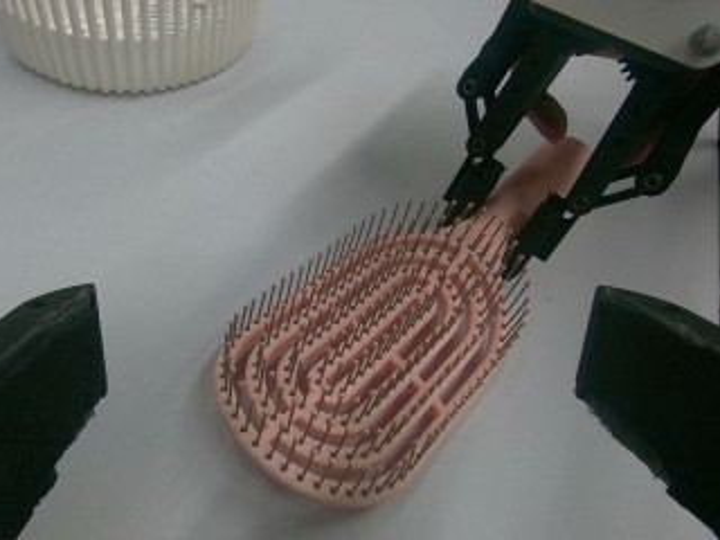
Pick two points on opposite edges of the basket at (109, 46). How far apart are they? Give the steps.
Actual size: about 12.4 cm
Edge pixels: (10, 47), (246, 47)
Size in pixels = 246 - 10 = 236 px
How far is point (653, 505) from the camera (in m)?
0.159
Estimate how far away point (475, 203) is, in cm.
20.7
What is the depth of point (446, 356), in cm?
17.2
